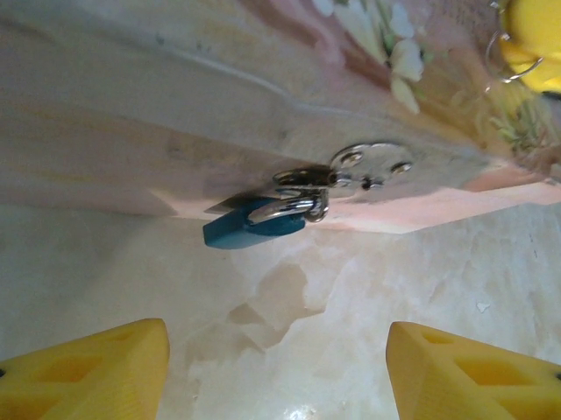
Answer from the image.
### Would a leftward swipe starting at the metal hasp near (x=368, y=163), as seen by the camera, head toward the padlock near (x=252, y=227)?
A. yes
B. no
A.

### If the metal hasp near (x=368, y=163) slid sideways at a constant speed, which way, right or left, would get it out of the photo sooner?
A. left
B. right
B.

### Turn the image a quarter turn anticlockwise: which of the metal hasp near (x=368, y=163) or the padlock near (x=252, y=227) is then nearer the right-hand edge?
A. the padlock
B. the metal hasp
A.

